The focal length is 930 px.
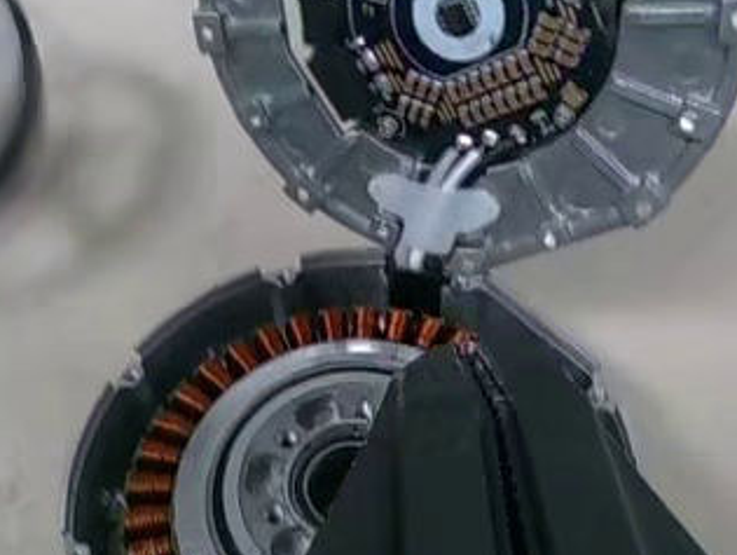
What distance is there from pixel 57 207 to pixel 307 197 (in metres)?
0.079

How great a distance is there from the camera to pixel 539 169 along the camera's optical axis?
15.9 cm

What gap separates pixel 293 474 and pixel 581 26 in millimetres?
87

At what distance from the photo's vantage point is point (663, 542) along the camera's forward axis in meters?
0.067

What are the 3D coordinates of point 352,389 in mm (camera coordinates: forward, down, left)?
(162, 20, 3)

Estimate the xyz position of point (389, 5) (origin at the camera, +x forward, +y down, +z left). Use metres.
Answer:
(0.155, -0.046, -0.004)

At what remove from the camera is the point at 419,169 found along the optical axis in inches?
6.52

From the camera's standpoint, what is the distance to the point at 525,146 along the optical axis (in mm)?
160

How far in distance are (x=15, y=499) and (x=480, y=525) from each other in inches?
5.40

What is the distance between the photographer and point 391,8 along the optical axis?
155 mm

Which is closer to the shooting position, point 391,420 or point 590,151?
point 391,420

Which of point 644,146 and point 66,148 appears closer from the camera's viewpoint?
point 644,146

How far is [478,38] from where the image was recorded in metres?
0.154

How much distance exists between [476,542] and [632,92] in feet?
0.330

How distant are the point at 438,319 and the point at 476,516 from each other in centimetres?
10.8

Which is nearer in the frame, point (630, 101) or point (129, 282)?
point (630, 101)

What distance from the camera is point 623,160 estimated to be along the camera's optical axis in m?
0.153

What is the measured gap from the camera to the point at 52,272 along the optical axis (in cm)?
20.8

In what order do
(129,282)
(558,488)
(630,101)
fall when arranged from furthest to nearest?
(129,282), (630,101), (558,488)

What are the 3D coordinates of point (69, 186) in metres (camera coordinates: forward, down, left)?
(0.223, -0.022, 0.073)

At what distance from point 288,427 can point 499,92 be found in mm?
67

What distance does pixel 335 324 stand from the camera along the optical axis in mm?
172

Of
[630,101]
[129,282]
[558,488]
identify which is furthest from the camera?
[129,282]
